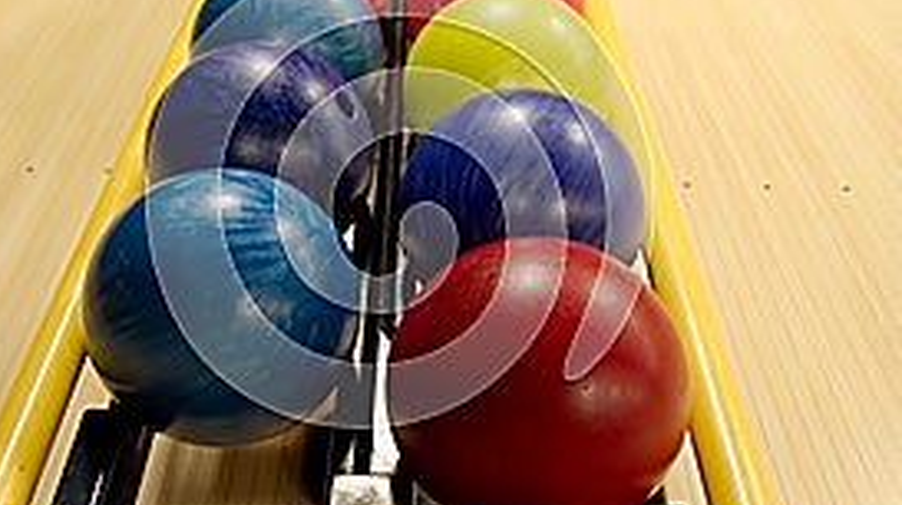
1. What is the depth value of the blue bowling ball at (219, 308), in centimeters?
Its depth is about 113.7 cm.
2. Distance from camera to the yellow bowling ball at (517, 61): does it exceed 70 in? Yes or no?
no
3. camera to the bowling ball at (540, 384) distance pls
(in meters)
I'd estimate 1.048 m.
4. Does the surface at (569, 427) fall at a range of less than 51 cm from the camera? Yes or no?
no
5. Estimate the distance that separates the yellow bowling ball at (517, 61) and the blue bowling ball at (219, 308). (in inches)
Estimated: 16.5 in.
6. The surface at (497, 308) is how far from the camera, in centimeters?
The surface at (497, 308) sits about 107.8 cm away.
